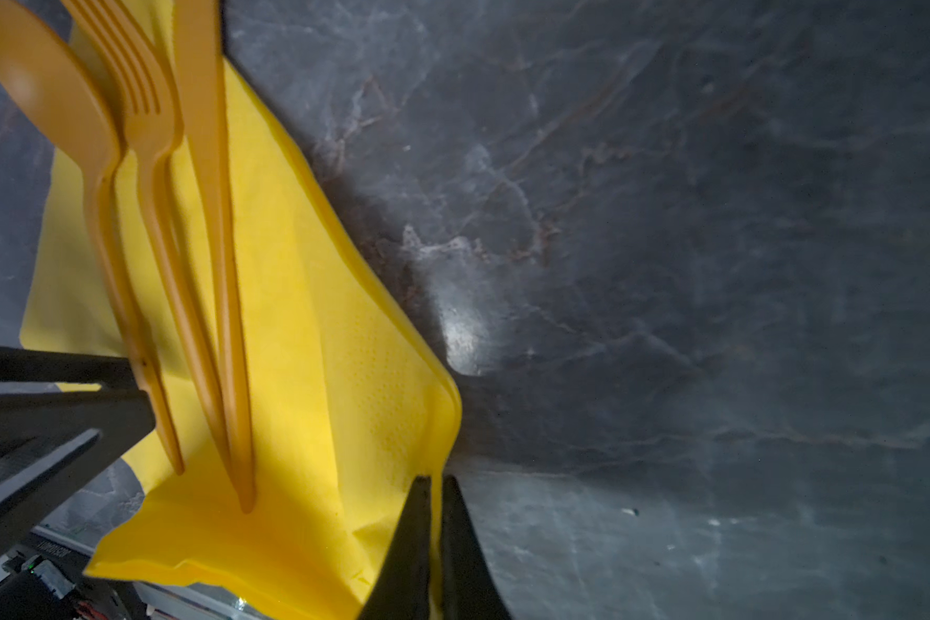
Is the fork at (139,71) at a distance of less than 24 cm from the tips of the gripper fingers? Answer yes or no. Yes
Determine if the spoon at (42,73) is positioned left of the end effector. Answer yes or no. Yes
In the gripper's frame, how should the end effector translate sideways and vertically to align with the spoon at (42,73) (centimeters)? Left by 11.8 cm; up by 9.5 cm
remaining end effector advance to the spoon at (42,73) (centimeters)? ~6.4 cm
